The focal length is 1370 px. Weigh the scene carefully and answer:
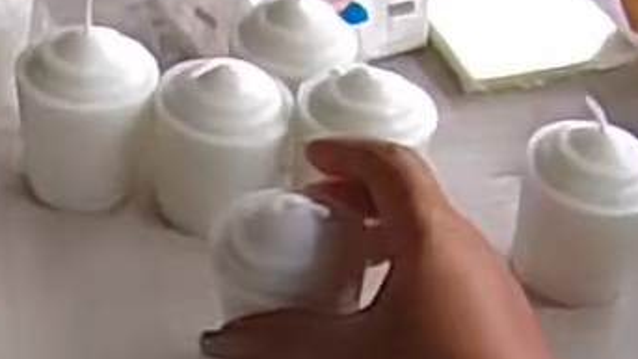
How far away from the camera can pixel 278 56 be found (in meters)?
0.591

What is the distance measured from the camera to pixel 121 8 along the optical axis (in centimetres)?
60.0

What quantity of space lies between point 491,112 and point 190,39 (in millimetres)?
152

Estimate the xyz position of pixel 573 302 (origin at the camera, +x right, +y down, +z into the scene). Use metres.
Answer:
(0.106, 0.051, 0.574)

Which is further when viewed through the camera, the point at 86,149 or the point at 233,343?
the point at 86,149

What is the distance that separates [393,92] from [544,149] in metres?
0.066

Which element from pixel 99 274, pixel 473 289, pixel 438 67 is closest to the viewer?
pixel 473 289

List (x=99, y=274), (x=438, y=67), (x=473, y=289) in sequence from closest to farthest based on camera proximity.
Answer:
(x=473, y=289), (x=99, y=274), (x=438, y=67)

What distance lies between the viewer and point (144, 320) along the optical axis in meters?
0.535

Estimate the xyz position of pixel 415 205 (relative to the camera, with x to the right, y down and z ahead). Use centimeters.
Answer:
(3.1, 0.8, 44.5)

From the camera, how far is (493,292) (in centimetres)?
43.3

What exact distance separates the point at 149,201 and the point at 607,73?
265 millimetres

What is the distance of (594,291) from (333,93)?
0.136 metres

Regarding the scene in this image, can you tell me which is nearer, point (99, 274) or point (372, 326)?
point (372, 326)

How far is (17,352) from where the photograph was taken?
20.34 inches

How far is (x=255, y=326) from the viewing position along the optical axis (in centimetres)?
46.6

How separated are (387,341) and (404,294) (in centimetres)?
1.5

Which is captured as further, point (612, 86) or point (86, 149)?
point (612, 86)

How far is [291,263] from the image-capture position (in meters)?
0.464

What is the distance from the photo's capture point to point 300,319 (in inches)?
18.07

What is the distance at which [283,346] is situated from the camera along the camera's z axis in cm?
46.1

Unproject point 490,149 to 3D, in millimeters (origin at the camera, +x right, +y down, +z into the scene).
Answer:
(81, -14, 653)

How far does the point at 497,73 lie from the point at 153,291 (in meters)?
0.230
